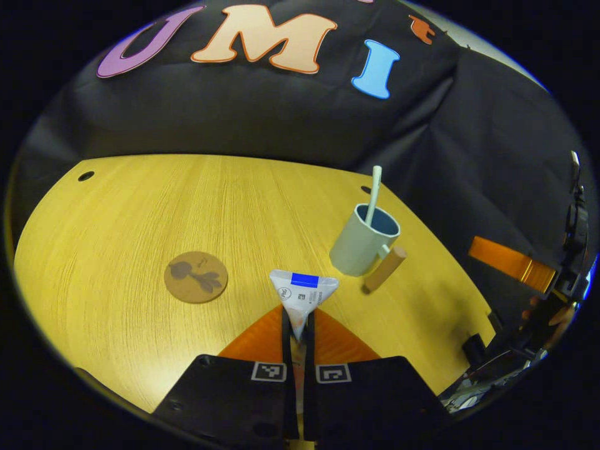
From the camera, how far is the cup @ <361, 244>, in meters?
Roughly 0.270 m from the viewpoint.
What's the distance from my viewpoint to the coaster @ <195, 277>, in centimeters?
23.2 cm or so.
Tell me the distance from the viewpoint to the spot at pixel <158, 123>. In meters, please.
Somewhere near 0.375 m.
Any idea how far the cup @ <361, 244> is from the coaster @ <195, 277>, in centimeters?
Estimated: 23.4 cm.
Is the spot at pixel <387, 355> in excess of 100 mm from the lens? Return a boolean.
true
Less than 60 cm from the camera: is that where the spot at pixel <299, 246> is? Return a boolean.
true
